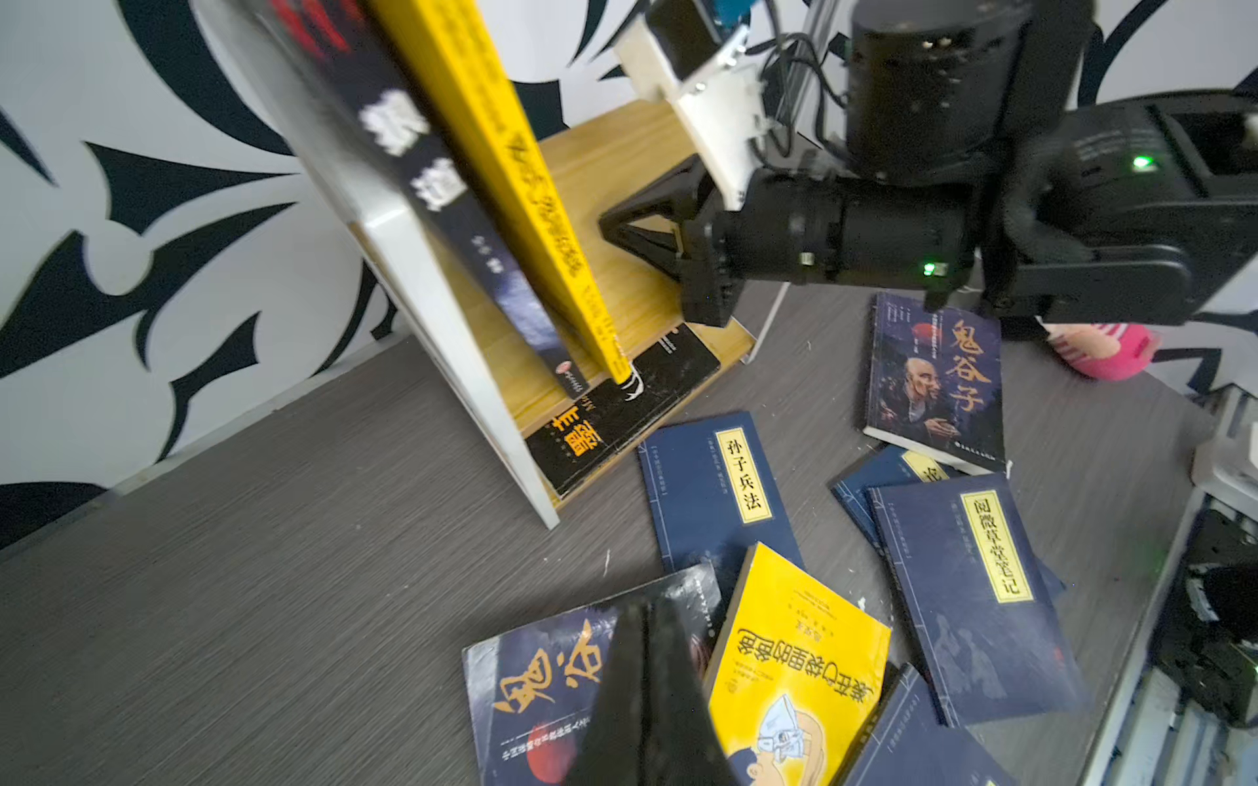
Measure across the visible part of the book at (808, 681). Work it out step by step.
True span ≈ 14.7 cm
Edges: (714, 650), (876, 704)
Span in pixels = √((876 − 714)² + (704 − 650)²) = 171 px
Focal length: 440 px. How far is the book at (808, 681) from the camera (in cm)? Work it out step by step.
Depth = focal length × true span / span in pixels = 440 × 14.7 / 171 = 37.8 cm
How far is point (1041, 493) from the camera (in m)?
0.48
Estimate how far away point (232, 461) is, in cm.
43.9
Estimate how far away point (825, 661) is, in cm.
37.1
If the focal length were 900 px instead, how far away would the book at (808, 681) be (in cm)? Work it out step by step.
Depth = focal length × true span / span in pixels = 900 × 14.7 / 171 = 77.4 cm
